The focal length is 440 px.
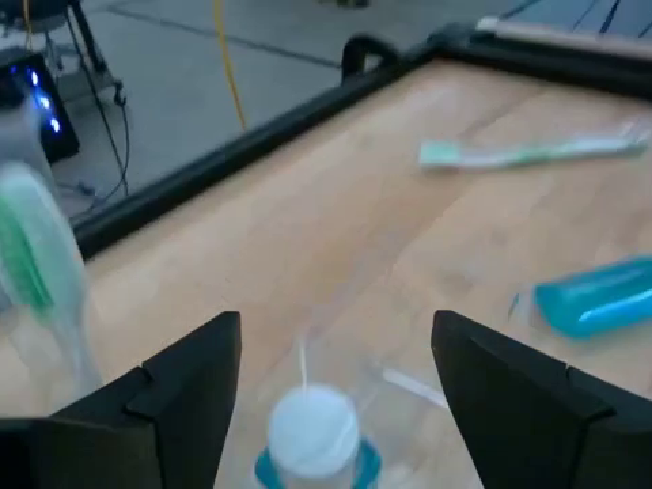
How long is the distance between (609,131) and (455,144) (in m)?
0.134

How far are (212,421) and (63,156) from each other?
2.494 m

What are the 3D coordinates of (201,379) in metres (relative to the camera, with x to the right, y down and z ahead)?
(-0.022, 0.023, 0.074)

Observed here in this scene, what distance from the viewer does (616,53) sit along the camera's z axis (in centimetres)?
48.9

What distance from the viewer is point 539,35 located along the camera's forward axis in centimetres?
53.7

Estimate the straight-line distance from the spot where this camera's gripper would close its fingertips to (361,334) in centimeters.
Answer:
13.2

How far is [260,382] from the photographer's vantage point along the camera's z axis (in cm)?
21.7

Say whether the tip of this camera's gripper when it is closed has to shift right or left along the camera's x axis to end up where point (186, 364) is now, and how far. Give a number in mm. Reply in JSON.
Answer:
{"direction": "left", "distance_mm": 26}

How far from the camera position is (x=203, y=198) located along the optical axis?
338 millimetres

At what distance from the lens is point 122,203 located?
1.010 ft

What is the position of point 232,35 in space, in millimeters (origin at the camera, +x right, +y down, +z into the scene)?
(-739, -1644, 3429)

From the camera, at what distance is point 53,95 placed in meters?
2.022

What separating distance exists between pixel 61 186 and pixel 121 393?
2.222 metres

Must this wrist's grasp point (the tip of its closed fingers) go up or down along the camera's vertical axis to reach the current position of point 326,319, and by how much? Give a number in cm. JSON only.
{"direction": "down", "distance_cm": 2.2}

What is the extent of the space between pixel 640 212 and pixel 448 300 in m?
0.161

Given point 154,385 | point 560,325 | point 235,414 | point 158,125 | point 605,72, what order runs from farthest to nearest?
point 158,125
point 605,72
point 560,325
point 235,414
point 154,385

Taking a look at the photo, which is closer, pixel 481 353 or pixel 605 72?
pixel 481 353

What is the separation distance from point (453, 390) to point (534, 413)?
2.8 centimetres

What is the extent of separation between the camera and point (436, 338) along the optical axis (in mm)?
107

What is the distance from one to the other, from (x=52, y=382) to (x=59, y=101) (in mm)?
2298

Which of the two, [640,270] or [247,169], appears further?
[247,169]

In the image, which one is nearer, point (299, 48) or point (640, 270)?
point (640, 270)

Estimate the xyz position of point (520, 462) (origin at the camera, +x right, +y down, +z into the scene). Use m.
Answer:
(0.032, 0.036, 0.075)

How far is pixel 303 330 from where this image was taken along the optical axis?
0.241m

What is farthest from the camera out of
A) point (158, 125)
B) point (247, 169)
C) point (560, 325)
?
point (158, 125)

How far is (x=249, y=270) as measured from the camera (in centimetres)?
27.7

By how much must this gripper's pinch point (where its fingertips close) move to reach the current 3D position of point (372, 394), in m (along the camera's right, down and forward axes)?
(0.020, 0.051, 0.101)
